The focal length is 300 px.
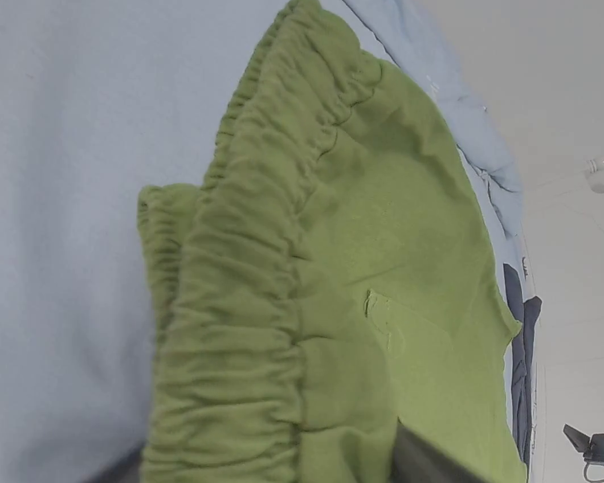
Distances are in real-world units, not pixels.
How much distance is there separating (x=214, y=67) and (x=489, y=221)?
69.5cm

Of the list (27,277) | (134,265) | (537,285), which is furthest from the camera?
(537,285)

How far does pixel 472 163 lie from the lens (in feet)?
2.09

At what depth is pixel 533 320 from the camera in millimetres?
651

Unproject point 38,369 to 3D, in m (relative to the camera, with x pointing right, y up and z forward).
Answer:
(-0.066, -0.030, 0.052)

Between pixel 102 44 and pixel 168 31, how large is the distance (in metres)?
0.04

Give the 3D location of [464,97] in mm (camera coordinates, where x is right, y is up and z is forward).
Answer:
(327, 298, 533)

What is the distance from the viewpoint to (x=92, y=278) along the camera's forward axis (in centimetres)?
7.0

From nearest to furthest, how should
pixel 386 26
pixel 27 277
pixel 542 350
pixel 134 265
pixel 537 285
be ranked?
pixel 27 277 < pixel 134 265 < pixel 386 26 < pixel 542 350 < pixel 537 285

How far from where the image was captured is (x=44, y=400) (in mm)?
50

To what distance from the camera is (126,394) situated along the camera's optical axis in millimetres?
66

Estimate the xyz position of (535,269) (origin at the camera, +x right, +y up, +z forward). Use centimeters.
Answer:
(91.4, -7.9, 97.8)

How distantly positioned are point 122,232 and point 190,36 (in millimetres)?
110

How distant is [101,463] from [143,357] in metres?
0.03

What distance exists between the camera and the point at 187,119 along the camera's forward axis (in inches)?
4.37

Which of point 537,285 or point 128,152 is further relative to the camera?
point 537,285

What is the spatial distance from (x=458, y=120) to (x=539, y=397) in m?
0.88

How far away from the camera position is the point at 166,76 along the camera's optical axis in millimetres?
110

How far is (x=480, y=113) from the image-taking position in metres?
0.58

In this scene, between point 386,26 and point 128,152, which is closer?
point 128,152

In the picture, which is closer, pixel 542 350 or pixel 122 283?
pixel 122 283

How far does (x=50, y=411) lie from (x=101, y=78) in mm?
110

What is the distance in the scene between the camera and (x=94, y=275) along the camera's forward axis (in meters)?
0.07
